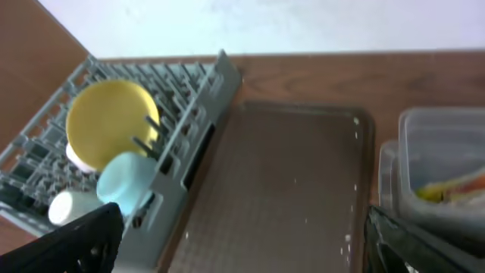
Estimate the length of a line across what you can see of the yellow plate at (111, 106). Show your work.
Actual span ≈ 17.2 cm
Opposite edges: (68, 137), (156, 105)
Span in pixels = √((156 − 68)² + (137 − 105)²) = 94 px
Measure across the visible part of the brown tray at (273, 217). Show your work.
Actual span ≈ 31.0 cm
Opposite edges: (191, 186), (368, 193)
Span in pixels = √((368 − 191)² + (193 − 186)²) = 177 px
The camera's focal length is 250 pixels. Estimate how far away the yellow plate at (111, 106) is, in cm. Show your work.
Depth = focal length × actual span ÷ span in pixels = 250 × 17.2 ÷ 94 = 45.7 cm
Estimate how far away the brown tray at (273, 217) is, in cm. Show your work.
Depth = focal length × actual span ÷ span in pixels = 250 × 31.0 ÷ 177 = 43.8 cm
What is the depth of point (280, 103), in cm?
52.6
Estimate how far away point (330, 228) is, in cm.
36.5
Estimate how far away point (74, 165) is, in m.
0.62
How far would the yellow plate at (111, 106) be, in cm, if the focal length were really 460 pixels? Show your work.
Depth = focal length × actual span ÷ span in pixels = 460 × 17.2 ÷ 94 = 84.2 cm
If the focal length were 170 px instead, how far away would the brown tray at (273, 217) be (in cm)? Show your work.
Depth = focal length × actual span ÷ span in pixels = 170 × 31.0 ÷ 177 = 29.8 cm
